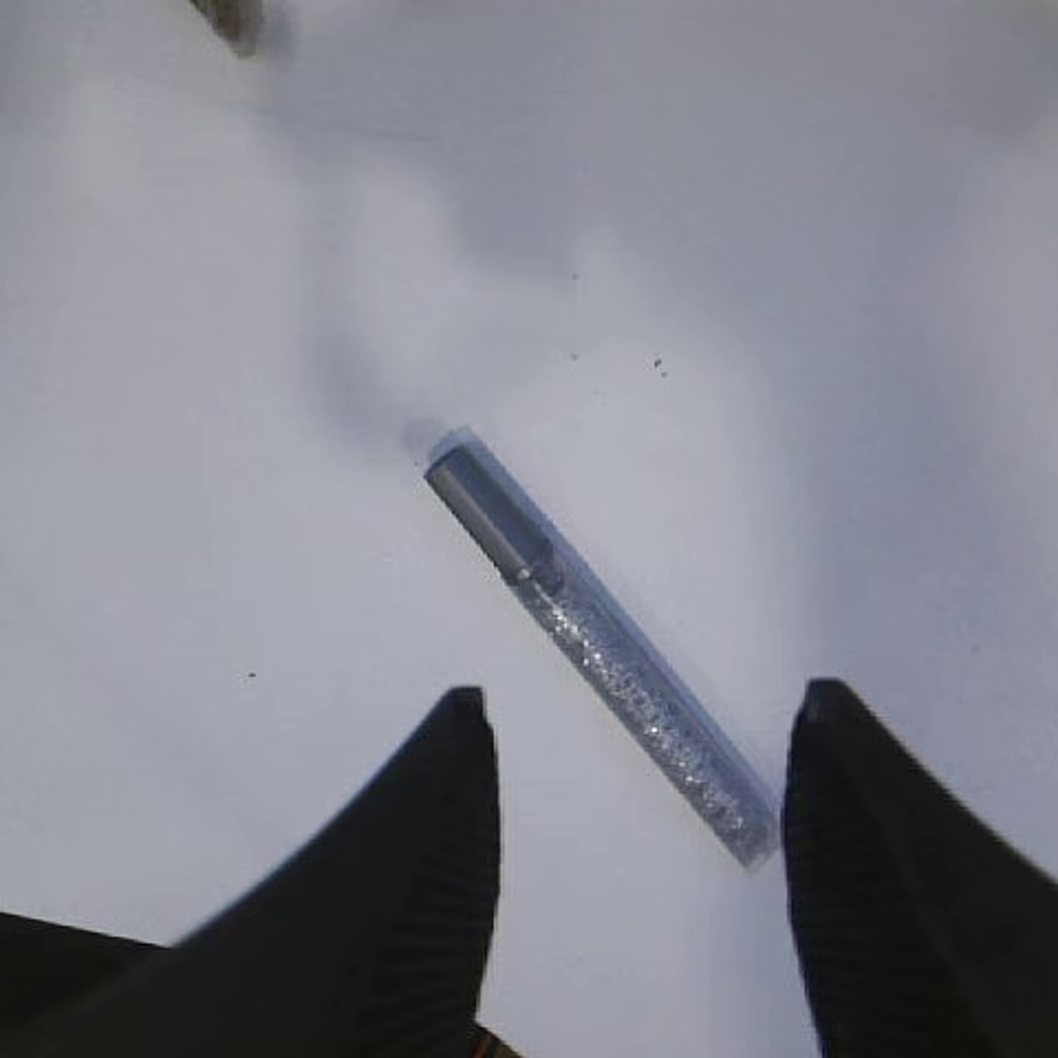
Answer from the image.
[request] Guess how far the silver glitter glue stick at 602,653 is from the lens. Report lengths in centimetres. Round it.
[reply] 25 centimetres
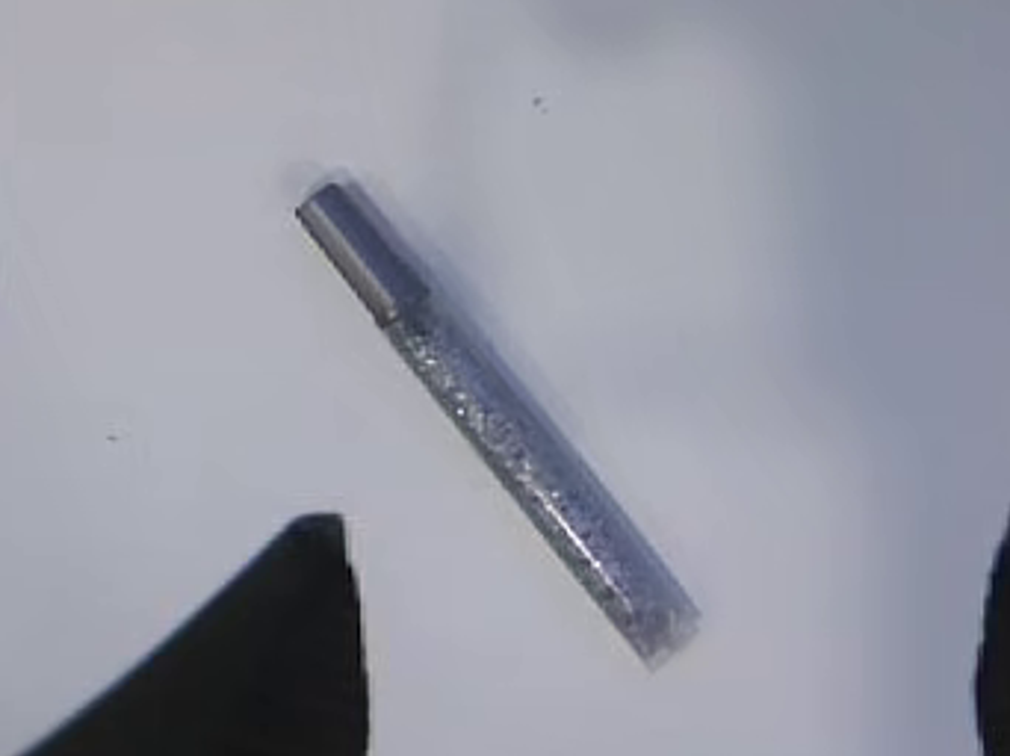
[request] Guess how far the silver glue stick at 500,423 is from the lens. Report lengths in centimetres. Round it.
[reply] 32 centimetres
